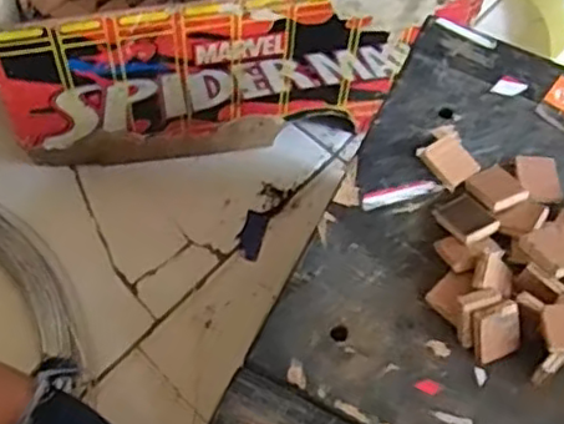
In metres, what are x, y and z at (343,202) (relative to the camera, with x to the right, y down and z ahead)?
(0.030, -0.005, 0.387)

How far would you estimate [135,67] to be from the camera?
52.4 cm

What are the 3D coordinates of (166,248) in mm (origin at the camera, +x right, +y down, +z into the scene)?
(-91, 29, 594)

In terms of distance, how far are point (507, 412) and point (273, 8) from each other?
0.294 meters

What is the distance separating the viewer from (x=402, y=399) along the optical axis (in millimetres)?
340

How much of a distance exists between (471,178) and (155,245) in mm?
284

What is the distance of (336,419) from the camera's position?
335 mm

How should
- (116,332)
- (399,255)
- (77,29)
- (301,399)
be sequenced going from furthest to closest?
(116,332)
(77,29)
(399,255)
(301,399)

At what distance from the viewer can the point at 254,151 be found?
0.646 meters

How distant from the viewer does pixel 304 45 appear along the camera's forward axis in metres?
0.545

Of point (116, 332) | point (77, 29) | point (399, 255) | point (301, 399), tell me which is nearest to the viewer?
point (301, 399)

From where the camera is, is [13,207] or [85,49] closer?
[85,49]

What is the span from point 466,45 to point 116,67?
235mm

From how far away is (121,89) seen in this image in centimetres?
54.0

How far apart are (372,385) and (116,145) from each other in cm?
33.3

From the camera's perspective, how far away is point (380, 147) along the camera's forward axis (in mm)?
401

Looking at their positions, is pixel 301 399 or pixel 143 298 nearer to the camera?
pixel 301 399

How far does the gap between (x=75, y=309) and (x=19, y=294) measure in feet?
0.154

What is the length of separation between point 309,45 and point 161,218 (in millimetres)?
182

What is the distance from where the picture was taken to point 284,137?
0.655 m

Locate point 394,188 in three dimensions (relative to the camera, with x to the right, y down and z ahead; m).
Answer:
(0.056, -0.012, 0.391)

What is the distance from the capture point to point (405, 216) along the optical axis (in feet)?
1.263

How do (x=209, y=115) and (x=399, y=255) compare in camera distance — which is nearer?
(x=399, y=255)
